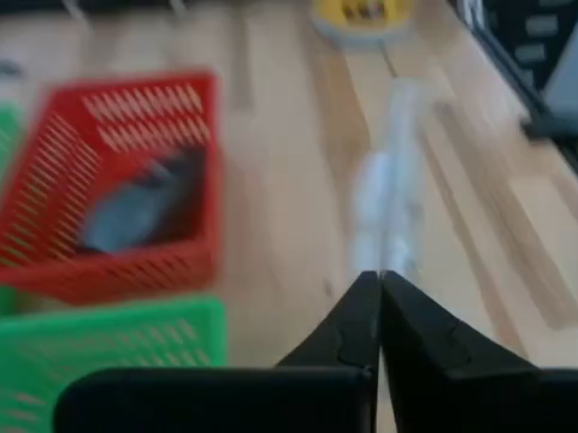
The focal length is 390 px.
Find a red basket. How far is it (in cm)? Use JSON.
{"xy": [113, 124], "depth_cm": 28.3}
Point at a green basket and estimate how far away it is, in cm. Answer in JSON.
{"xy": [28, 354], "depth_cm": 17.4}
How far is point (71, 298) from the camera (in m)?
0.209
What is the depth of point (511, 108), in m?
0.338
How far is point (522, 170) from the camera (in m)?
0.295
